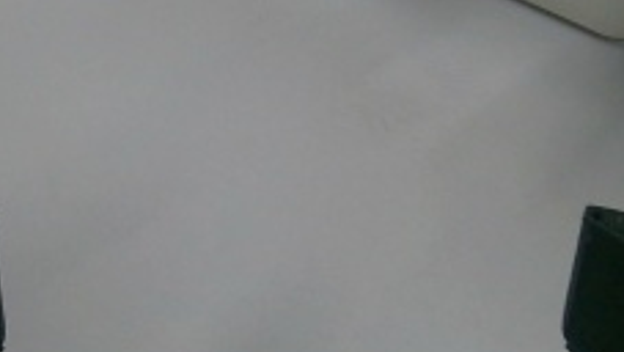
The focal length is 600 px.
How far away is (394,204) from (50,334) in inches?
5.27

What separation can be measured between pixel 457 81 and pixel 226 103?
0.120 m

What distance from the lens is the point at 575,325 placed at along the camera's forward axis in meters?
0.096

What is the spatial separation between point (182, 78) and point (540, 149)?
6.41 inches

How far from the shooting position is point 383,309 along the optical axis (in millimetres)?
200

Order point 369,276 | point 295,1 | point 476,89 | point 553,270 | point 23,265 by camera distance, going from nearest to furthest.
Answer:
point 23,265, point 369,276, point 553,270, point 476,89, point 295,1

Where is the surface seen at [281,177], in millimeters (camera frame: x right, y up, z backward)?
(-13, -1, -235)

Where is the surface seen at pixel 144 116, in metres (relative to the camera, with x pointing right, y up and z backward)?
(-0.071, 0.025, -0.245)

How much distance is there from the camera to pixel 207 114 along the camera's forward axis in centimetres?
25.4

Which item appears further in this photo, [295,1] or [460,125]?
[295,1]

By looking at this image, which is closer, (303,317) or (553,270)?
(303,317)

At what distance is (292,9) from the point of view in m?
0.335

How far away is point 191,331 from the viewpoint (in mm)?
177

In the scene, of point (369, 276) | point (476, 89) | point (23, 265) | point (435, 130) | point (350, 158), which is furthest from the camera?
point (476, 89)

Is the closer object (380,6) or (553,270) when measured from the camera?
(553,270)

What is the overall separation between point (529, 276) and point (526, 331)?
0.083ft

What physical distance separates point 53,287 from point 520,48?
0.279 metres

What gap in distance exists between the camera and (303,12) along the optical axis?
0.334 m

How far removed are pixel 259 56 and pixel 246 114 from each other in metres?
0.048

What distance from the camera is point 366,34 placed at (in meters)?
0.330

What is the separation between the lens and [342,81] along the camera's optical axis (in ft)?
0.958

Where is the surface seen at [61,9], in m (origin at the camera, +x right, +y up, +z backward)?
(-0.128, 0.086, -0.293)

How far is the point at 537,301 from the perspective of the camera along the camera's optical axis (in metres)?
0.217
